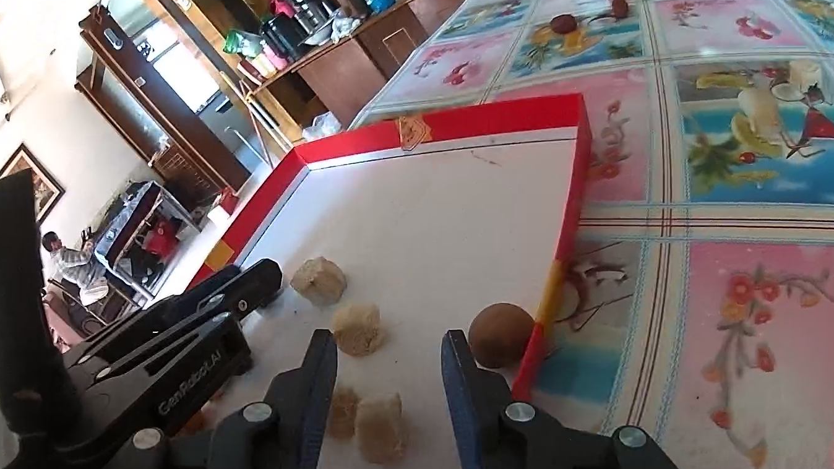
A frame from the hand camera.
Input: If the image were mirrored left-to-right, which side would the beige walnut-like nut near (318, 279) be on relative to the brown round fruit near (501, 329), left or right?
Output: right
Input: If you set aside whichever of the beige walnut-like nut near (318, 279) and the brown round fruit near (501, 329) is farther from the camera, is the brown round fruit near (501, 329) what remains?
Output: yes
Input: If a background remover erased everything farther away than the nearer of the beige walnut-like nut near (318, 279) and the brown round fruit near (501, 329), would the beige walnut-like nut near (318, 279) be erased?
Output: yes
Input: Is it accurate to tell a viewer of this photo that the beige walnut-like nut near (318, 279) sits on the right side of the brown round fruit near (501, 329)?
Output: no
